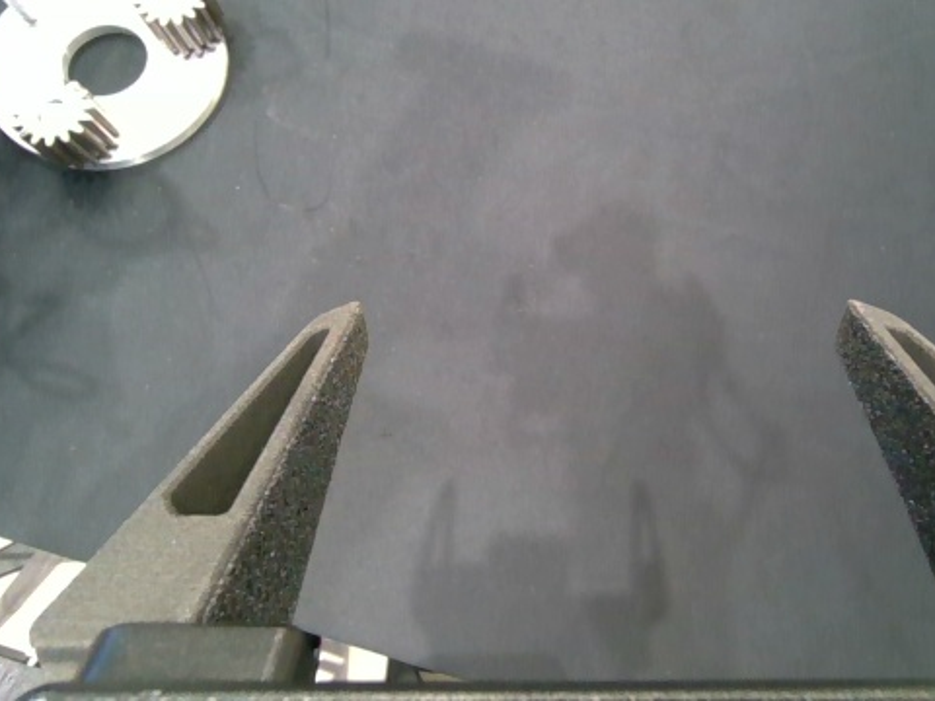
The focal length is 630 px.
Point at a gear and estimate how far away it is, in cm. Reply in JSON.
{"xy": [65, 127], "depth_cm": 35.0}
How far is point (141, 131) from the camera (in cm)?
37.1
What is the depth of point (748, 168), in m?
0.392
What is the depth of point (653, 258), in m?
0.375
